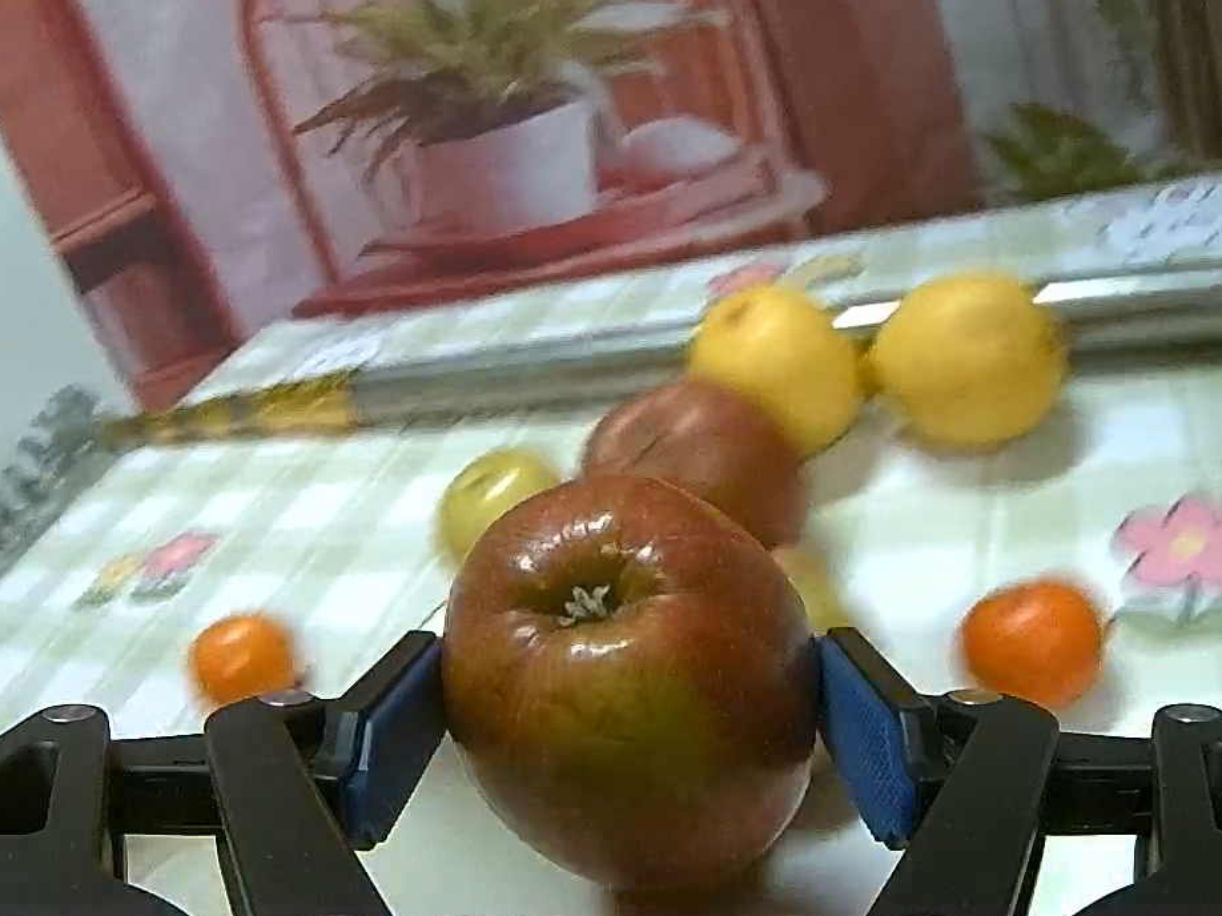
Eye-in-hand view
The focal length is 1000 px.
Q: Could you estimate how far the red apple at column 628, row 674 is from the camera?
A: 11.9 centimetres
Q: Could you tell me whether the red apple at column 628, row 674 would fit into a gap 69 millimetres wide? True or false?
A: True
